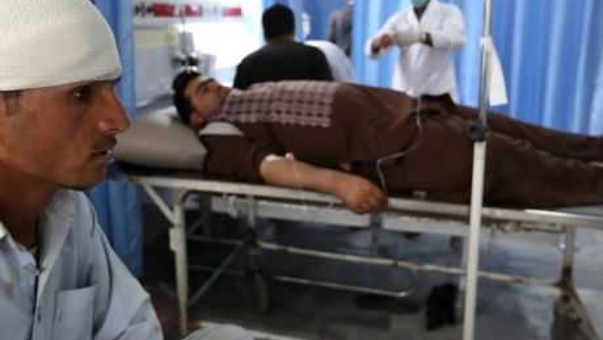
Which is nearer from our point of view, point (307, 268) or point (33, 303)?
point (33, 303)

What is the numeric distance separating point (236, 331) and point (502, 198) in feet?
3.03

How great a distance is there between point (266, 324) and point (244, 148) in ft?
2.68

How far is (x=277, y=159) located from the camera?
6.23 feet

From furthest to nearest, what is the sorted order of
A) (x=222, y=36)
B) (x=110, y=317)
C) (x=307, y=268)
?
(x=222, y=36) > (x=307, y=268) > (x=110, y=317)

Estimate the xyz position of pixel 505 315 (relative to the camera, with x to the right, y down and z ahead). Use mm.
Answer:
(846, 604, 2481)

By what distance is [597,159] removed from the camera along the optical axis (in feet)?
7.26

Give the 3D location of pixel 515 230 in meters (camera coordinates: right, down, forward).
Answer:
(0.67, 0.19, 1.85)

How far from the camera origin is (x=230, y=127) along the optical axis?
210cm

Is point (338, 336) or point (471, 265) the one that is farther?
point (338, 336)

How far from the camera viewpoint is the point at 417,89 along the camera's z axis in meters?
3.30

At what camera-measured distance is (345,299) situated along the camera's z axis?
8.56ft

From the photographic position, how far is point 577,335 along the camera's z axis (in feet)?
7.59

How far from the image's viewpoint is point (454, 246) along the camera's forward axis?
283cm

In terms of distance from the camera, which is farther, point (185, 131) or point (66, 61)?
point (185, 131)

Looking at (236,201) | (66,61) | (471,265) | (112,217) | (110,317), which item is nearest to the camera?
(66,61)

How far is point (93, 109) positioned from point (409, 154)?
1.20m

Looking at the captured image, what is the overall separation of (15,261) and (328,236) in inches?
97.9

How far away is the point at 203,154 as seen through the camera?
2.02 metres

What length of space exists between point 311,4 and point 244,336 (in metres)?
4.59

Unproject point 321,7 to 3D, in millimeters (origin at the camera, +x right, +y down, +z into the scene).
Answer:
(192, -1541, 5496)

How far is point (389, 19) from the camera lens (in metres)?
3.55

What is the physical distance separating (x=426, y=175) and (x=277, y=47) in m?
1.23
